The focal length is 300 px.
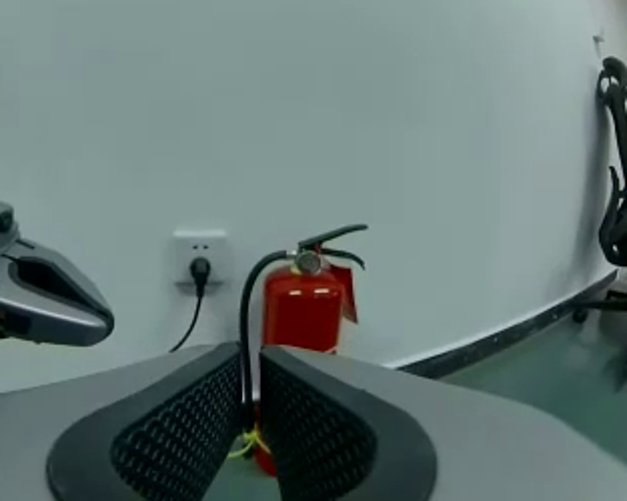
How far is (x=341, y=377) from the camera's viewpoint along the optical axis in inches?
3.70

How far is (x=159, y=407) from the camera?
69mm

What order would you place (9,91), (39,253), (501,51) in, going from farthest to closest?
1. (501,51)
2. (9,91)
3. (39,253)

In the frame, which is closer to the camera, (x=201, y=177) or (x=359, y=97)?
(x=201, y=177)

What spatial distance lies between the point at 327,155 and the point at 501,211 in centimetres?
61.1

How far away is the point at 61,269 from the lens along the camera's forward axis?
0.654 feet

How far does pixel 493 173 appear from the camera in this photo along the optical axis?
30.85 inches

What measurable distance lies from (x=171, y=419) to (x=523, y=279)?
4.007ft

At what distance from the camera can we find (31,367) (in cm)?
40.4

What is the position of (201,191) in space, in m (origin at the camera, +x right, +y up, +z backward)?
(-0.179, 0.093, -0.455)

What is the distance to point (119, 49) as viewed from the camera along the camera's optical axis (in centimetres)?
32.8

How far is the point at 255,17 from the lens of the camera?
40.5 cm

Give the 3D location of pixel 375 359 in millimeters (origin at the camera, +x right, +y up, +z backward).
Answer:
(155, -268, -753)

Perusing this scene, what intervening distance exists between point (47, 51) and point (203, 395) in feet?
1.732

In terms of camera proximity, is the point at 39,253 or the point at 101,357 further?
the point at 101,357

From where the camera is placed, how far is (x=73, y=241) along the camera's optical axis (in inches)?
15.14

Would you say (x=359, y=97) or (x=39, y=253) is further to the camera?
(x=359, y=97)

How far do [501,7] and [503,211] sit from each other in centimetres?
60.1

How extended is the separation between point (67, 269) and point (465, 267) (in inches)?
34.31

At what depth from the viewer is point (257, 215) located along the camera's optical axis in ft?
1.674

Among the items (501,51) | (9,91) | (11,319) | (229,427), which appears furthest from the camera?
(501,51)

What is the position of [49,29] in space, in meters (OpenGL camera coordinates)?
(-0.390, 0.327, -0.265)

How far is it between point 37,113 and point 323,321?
0.549 m
